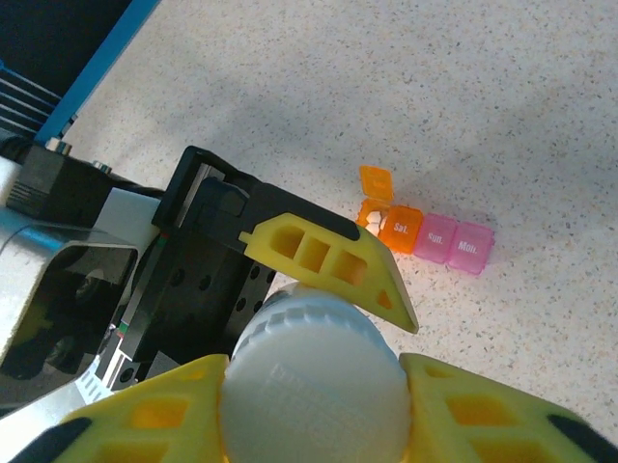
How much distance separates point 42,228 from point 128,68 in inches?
22.86

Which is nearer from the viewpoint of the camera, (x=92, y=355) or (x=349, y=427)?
(x=349, y=427)

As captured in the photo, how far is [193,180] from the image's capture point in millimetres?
146

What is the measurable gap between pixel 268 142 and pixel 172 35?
258 mm

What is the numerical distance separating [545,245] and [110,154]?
0.54 meters

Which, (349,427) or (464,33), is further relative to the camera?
(464,33)

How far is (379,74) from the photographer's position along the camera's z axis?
1.297 ft

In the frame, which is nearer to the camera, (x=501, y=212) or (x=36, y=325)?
(x=36, y=325)

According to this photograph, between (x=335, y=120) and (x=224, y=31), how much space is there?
22.5 cm

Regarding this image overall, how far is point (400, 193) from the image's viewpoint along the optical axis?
0.36 metres

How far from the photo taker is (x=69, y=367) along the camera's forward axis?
0.10 meters

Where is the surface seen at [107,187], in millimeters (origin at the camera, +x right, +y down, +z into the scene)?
(-56, -13, 104)

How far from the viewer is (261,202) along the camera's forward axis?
0.13 m

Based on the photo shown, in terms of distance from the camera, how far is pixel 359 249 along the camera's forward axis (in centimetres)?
12.4

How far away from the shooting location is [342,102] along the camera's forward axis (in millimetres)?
406

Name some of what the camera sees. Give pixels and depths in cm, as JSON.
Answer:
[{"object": "end orange lid", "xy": [377, 181], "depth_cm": 32.4}, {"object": "containers", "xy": [425, 234], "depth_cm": 32.0}]

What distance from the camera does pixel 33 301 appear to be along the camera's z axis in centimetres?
7.7

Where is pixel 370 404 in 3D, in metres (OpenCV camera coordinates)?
(0.012, 0.033, 0.073)
